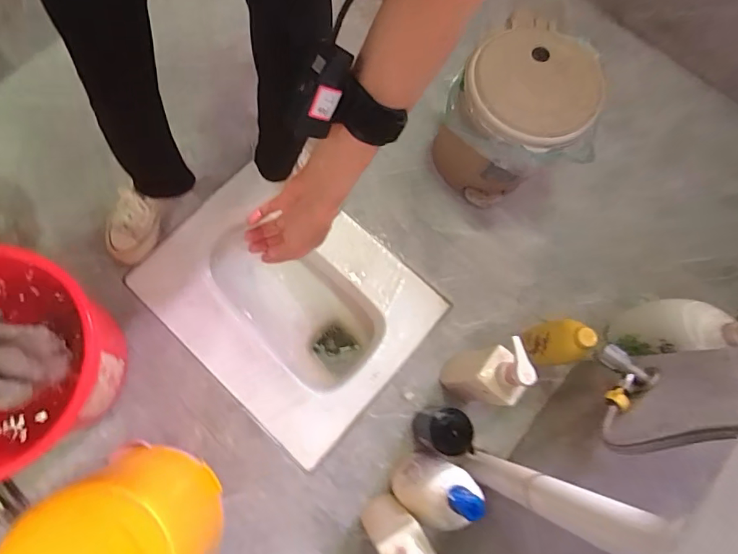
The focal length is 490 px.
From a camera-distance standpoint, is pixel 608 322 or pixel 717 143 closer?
pixel 608 322

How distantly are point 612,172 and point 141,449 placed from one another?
1.187 meters

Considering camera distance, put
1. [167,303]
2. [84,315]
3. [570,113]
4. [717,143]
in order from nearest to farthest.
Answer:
1. [84,315]
2. [570,113]
3. [167,303]
4. [717,143]

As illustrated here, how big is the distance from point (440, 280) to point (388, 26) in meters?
0.751

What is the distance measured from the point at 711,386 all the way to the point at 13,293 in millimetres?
1011

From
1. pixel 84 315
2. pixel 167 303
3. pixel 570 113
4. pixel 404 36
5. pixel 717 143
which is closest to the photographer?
pixel 404 36

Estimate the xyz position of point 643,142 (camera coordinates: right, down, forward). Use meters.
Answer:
(0.666, -0.339, 1.264)

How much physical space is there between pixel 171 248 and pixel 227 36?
51.8 cm

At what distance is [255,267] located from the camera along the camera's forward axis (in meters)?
1.072

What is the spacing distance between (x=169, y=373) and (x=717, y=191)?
126.5 centimetres

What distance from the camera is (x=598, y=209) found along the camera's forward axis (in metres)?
1.196

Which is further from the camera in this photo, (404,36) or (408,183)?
(408,183)

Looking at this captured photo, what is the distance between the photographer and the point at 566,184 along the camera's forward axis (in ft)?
4.019

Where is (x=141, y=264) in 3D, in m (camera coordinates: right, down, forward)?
(-0.480, -0.027, 0.971)

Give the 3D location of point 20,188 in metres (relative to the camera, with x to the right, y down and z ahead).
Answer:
(-0.763, -0.192, 0.960)

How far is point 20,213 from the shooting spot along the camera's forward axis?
3.117 ft

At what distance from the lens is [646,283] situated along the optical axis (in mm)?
1084

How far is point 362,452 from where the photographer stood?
951mm

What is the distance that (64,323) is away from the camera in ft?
2.520

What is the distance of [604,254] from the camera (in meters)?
1.168

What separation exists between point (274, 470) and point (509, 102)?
782 mm

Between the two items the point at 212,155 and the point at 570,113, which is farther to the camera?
the point at 212,155

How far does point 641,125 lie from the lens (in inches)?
50.29
